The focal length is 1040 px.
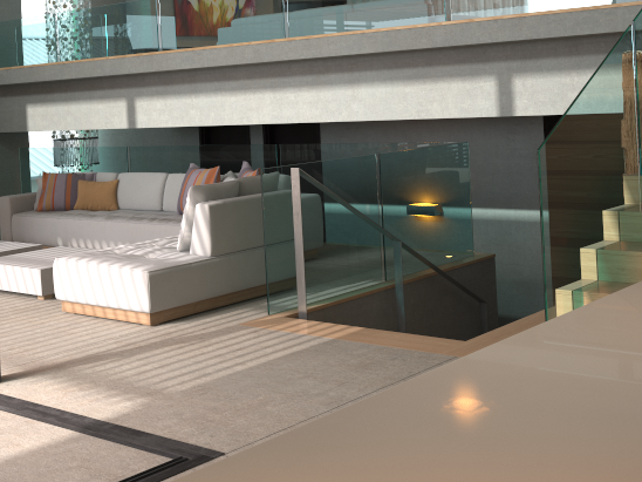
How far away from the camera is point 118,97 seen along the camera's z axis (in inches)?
432

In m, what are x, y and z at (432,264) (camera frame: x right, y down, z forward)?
(0.85, 0.17, 8.16)

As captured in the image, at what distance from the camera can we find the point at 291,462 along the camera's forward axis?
1601mm

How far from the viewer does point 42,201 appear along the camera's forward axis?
1045cm

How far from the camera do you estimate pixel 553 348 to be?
222 cm

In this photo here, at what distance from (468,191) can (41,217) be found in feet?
13.7

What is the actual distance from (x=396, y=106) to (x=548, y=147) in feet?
11.5

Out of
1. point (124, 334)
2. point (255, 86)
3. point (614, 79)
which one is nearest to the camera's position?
point (614, 79)

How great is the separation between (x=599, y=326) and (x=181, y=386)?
3299mm

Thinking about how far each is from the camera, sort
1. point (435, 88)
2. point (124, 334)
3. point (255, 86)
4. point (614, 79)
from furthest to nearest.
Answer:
point (255, 86), point (435, 88), point (124, 334), point (614, 79)

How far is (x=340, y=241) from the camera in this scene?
24.9ft

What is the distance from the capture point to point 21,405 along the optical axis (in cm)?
511

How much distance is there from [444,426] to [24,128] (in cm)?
1110

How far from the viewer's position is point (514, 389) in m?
1.94

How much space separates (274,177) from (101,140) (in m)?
7.32

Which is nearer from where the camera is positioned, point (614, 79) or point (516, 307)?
point (614, 79)

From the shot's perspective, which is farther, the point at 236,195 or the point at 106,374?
the point at 236,195

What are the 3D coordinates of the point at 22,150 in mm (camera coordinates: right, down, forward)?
(-3816, -1139, 12964)

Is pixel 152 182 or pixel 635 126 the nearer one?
pixel 635 126

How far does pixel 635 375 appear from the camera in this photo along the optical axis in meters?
2.01

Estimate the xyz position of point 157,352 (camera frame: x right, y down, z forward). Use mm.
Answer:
(-956, 647, 6099)

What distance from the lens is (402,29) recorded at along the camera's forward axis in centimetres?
834

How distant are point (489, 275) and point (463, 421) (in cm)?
744
